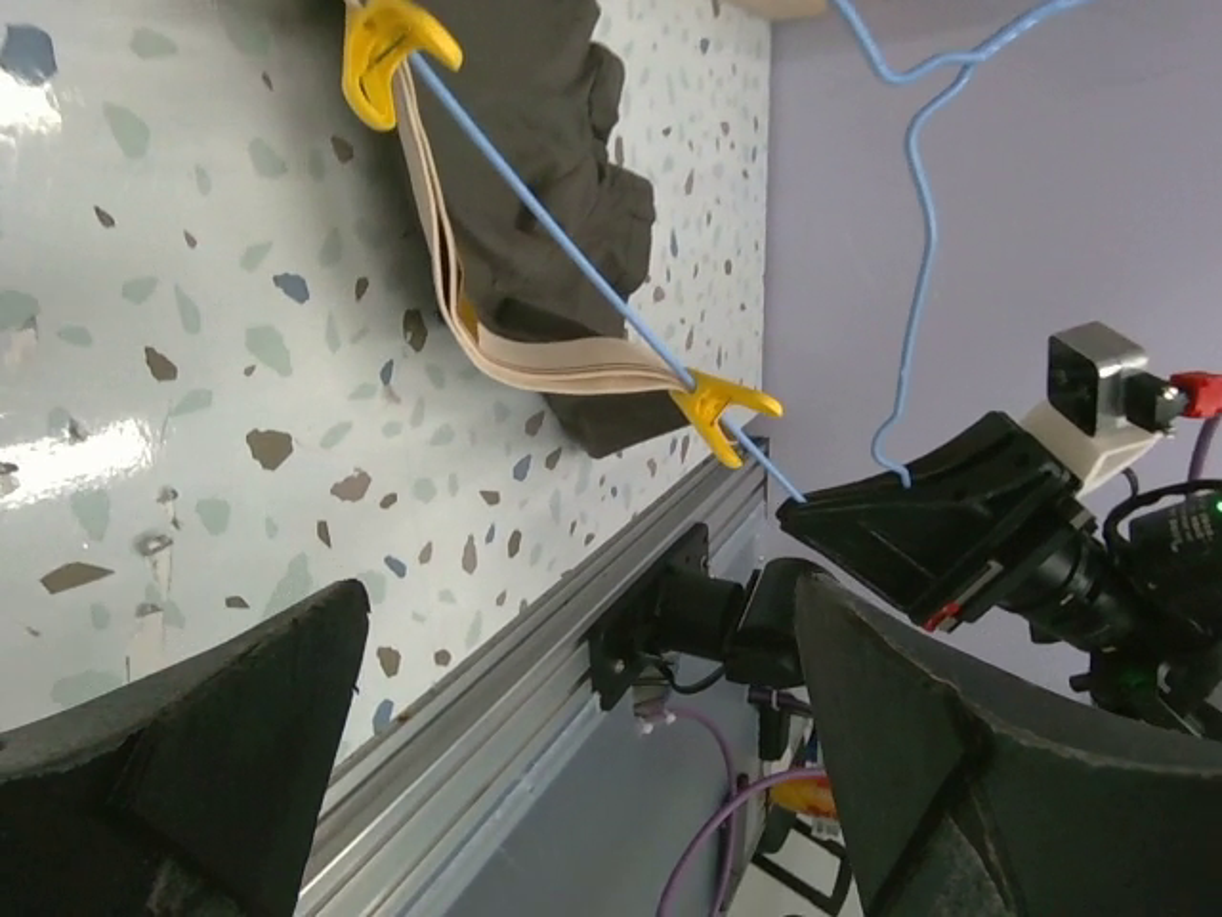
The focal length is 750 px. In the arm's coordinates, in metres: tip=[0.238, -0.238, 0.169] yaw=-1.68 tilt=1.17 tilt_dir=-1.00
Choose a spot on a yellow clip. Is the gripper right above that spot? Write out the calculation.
Yellow clip: at (384, 42)
Where the gripper would land: (118, 486)
Gap right in the picture ≈ 0.052 m
Gap up in the picture ≈ 0.126 m
Picture right, in the arm's axes = (cos(yaw), sin(yaw)) = (cos(-1.68), sin(-1.68)) = (-0.109, -0.994)
Picture up, in the arm's axes = (-sin(yaw), cos(yaw)) = (0.994, -0.109)
Move = gap right × picture right + gap up × picture up = 0.052 × (-0.109, -0.994) + 0.126 × (0.994, -0.109) = (0.120, -0.065) m
Goal = tip + move = (0.238, -0.238) + (0.120, -0.065) = (0.358, -0.303) m
Length of the move = √(0.120² + (-0.065)²) = 0.136 m
Lined up (within 0.02 m)? 0.136 ≥ 0.02, so no
